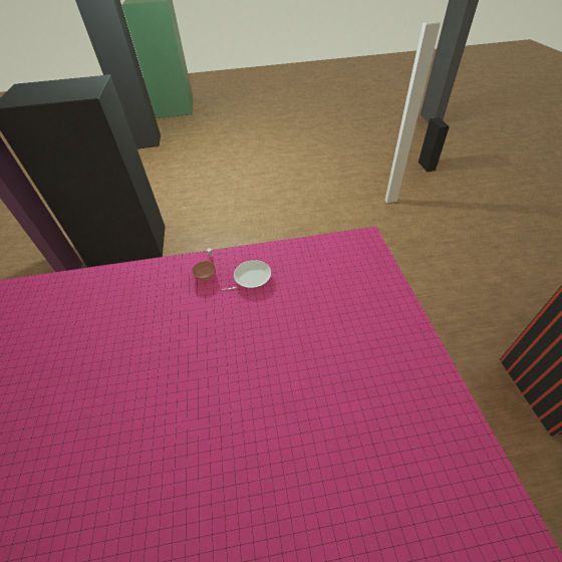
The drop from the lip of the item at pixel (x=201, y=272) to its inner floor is 2 centimeters.
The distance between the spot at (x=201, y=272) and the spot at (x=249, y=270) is 16 centimeters.
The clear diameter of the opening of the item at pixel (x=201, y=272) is 8 centimeters.
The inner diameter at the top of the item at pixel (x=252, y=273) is 12 centimeters.
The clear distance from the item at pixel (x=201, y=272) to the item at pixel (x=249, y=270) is 6 centimeters.
